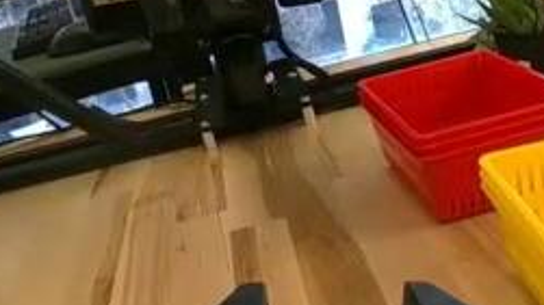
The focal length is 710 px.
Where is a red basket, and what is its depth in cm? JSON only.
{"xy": [447, 100], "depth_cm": 58.8}
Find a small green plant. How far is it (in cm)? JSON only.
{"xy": [534, 3], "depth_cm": 64.1}
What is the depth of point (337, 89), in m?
0.75
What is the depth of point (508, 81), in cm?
53.7
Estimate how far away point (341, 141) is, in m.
0.65
